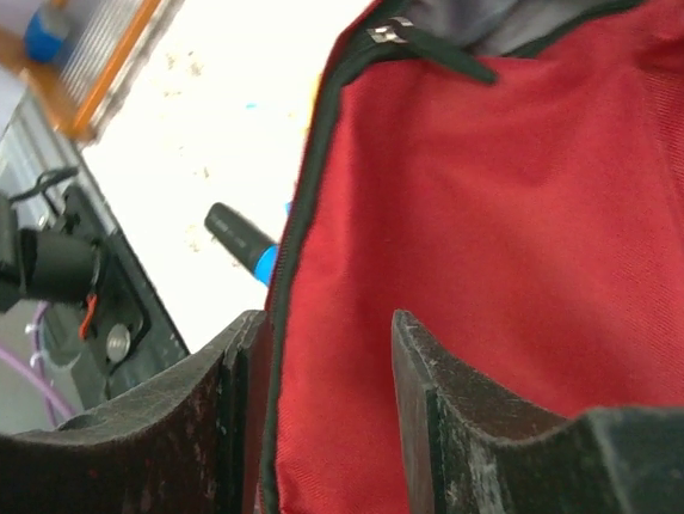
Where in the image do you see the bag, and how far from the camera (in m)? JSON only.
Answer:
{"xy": [579, 206], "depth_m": 0.199}

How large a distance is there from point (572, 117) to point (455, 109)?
0.160ft

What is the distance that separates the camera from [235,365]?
0.10 metres

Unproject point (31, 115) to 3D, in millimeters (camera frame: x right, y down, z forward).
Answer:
(-364, -166, 605)

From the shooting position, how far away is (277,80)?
0.38 meters

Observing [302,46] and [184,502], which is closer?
[184,502]

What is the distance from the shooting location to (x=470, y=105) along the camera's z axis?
0.745 ft

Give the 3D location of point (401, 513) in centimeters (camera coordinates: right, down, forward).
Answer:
(2.2, 9.6, 19.3)

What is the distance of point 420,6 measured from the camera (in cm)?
22.1

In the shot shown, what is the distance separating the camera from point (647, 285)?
0.18m

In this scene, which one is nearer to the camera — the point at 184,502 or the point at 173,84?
the point at 184,502

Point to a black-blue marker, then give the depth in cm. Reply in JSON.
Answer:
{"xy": [246, 238], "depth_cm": 35.6}

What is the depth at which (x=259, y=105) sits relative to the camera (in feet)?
1.28

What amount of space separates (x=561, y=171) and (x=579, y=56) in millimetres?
56

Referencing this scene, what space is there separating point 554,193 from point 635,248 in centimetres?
3.6

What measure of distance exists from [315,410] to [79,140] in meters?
0.43

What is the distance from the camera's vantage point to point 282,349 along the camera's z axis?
0.20 meters

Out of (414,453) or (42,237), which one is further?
(42,237)

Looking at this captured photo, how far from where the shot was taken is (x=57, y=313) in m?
0.50
